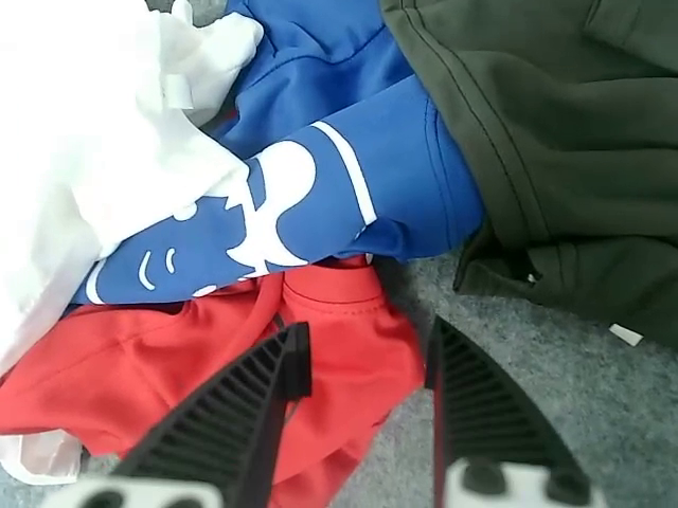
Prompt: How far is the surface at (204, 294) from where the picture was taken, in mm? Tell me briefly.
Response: The distance from the camera to the surface at (204, 294) is 210 mm.

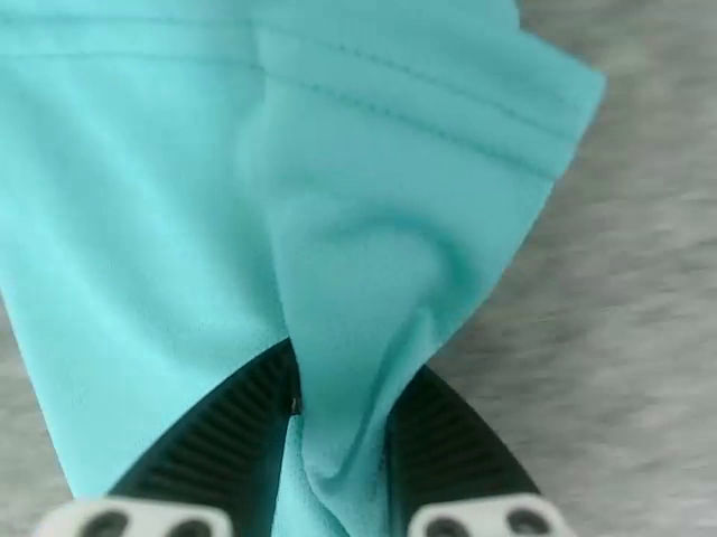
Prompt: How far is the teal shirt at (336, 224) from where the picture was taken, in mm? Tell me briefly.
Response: The distance from the camera to the teal shirt at (336, 224) is 132 mm.

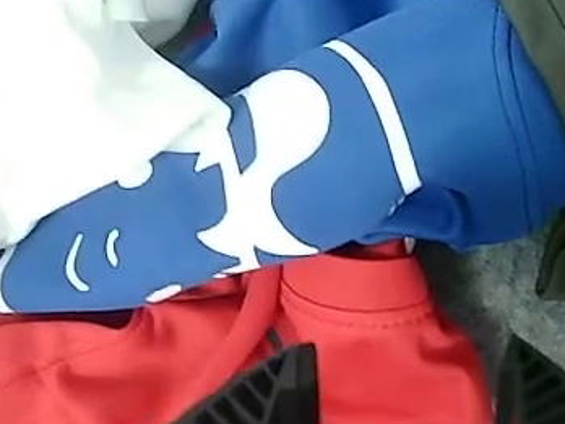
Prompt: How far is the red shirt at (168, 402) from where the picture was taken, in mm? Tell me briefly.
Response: The distance from the camera to the red shirt at (168, 402) is 219 mm.

